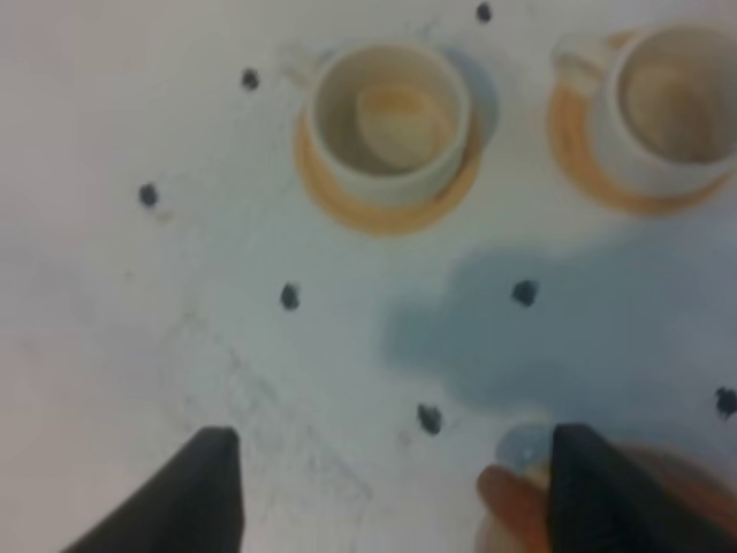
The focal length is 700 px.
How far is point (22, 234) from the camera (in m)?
0.287
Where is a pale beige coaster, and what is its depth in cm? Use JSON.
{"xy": [380, 221], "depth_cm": 27.4}
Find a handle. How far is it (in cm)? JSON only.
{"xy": [582, 54], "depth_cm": 25.0}
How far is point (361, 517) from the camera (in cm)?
26.4
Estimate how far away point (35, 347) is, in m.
0.280
